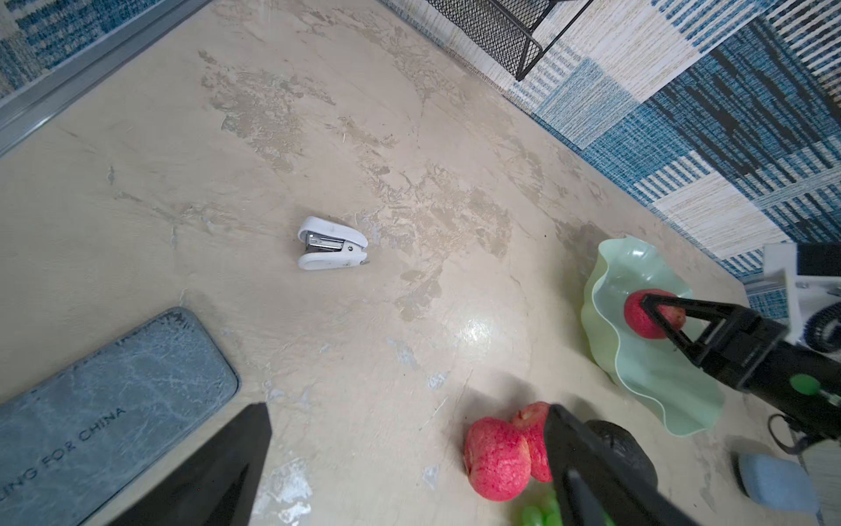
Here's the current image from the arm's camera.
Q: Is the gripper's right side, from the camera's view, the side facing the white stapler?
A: no
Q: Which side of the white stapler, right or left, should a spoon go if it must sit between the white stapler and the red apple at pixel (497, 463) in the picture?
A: right
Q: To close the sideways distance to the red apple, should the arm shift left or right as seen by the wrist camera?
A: right
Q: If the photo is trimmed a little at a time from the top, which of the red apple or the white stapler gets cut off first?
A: the white stapler
